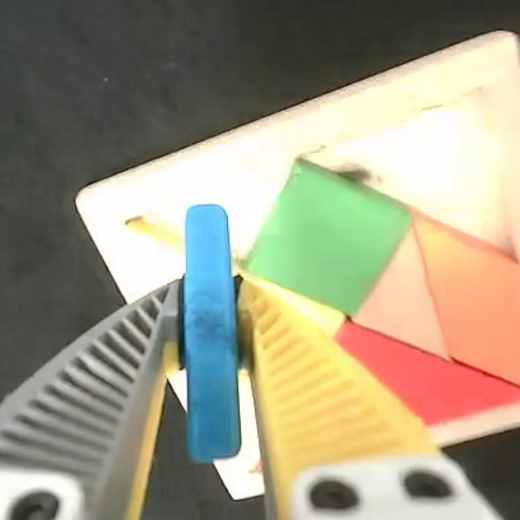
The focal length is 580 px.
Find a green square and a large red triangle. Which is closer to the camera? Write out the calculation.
Green square: pixel (333, 232), depth ≈ 16.3 cm
Large red triangle: pixel (440, 389), depth ≈ 18.4 cm
Comparison: 16.3 < 18.4
Answer: green square
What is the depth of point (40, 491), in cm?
7.0
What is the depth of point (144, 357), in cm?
10.1
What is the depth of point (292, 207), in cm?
16.0
